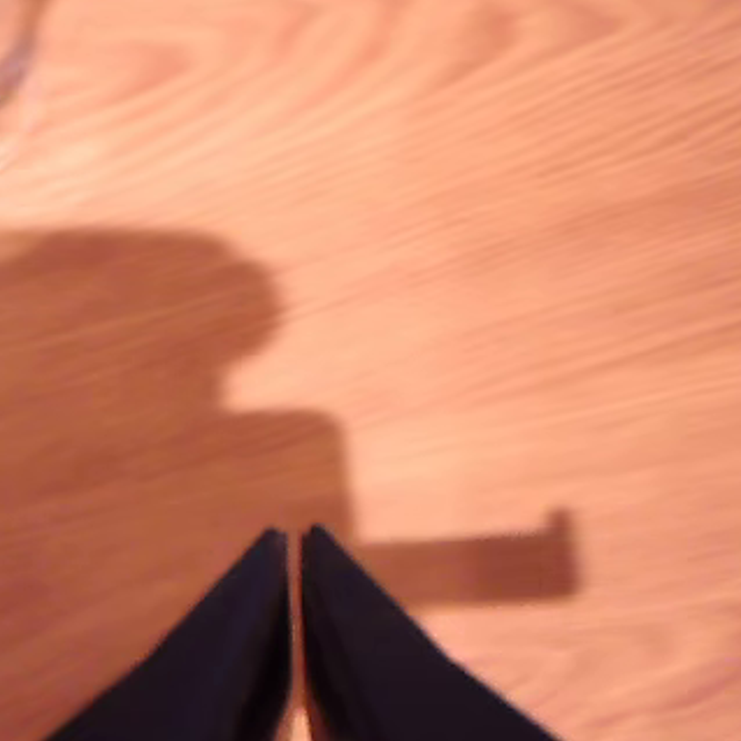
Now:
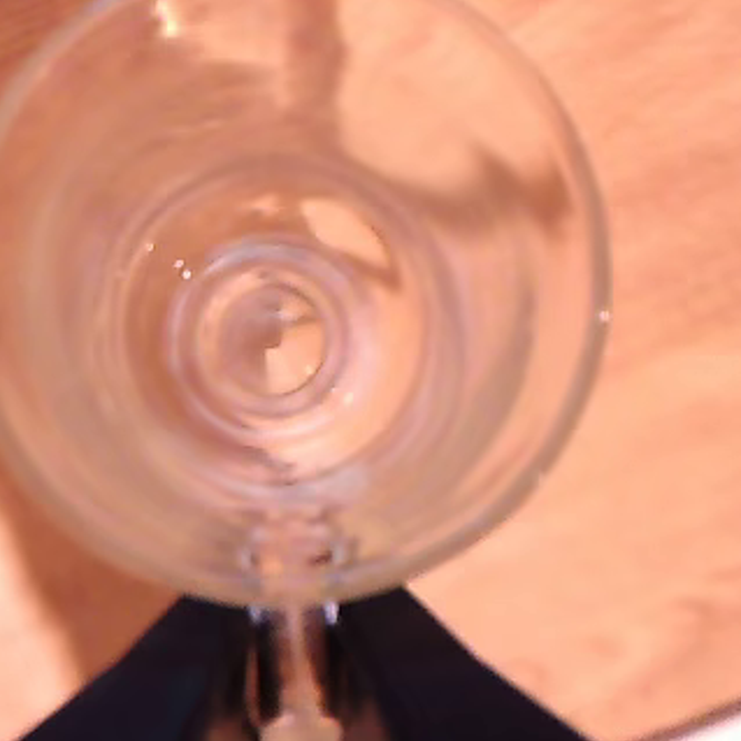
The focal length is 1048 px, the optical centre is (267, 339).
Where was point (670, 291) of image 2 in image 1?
[725, 292]
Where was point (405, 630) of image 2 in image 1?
on the gripper
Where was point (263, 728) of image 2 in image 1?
on the gripper
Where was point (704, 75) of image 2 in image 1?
out of view
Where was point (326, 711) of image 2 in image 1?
moved
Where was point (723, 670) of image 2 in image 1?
out of view
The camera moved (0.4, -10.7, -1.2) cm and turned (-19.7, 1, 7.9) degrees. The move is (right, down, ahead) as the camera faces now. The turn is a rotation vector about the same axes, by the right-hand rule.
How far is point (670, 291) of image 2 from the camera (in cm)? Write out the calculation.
Match in image 1: (725, 292)
Lens distortion: small
Without the rotation = (725, 292) rotated by (19.7, -1, -7.9) degrees = (706, -157)
Disparity in y = -157 - 291 = -448 px
Pixels from centre = -157 - 339 = -496 px
Depth = (focal length × move down - pixels from centre × move ahead) / disparity = (1048 × (-10.7) - (-496) × (-1.2)) / (-448) = (-11213.6 - 595.2) / (-448) = -11808.8 / (-448) = 26.4 cm
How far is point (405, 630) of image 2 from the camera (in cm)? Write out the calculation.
Match in image 1: it moves with the camera, so can't triangulate
Estimated depth ≈ 10.1 cm
